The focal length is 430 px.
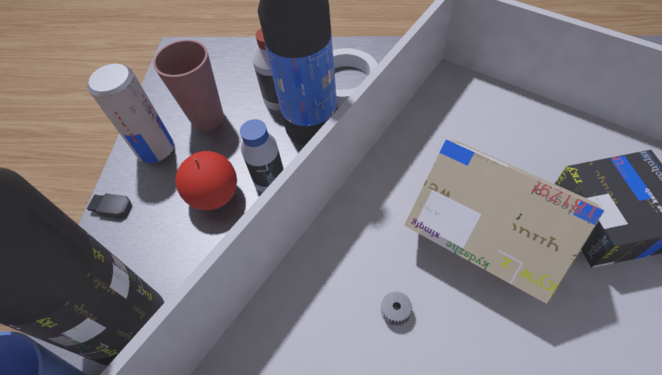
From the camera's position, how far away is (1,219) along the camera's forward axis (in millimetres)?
264

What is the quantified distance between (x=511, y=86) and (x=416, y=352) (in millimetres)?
403

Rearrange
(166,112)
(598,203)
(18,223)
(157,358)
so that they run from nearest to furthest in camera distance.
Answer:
(18,223) < (157,358) < (598,203) < (166,112)

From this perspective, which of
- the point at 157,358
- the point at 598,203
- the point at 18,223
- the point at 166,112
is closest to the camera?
the point at 18,223

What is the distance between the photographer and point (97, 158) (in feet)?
4.931

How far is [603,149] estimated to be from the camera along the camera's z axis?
55.1 centimetres

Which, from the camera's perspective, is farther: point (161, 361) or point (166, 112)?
point (166, 112)

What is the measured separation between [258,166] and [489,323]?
0.992ft

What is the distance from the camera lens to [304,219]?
0.500 meters

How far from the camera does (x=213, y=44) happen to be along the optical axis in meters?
0.724

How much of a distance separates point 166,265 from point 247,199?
0.404 feet

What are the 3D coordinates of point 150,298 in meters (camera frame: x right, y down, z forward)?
(-0.184, 0.112, 0.440)

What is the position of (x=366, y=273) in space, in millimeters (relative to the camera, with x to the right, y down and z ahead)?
(40, 96, 482)

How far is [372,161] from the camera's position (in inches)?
22.28

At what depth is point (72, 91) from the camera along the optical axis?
1699mm

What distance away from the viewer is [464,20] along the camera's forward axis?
593mm

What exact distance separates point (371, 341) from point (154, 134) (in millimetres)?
367

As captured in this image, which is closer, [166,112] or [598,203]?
[598,203]

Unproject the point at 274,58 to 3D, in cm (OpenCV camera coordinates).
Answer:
(-6.3, -14.3, 47.9)

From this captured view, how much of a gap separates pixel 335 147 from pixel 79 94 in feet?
5.222

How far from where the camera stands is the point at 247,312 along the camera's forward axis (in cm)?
46.7

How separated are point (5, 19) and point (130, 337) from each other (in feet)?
7.387

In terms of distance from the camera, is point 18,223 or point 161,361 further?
point 161,361
